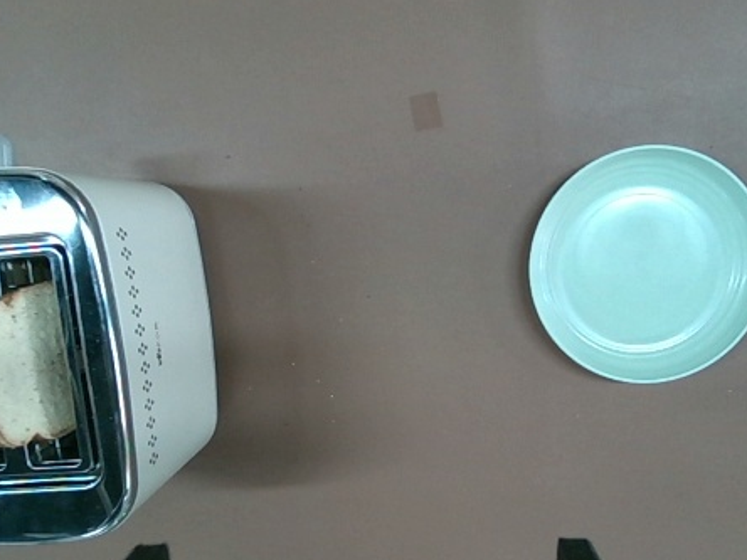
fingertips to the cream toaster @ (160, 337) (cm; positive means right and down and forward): -17, -1, +31
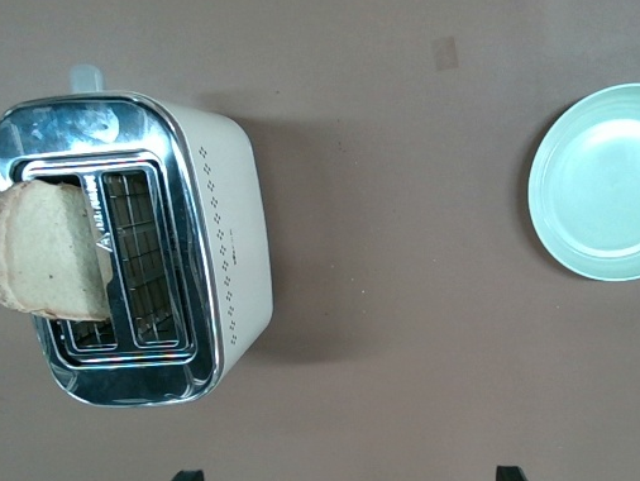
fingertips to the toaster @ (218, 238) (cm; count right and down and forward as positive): -13, -9, +25
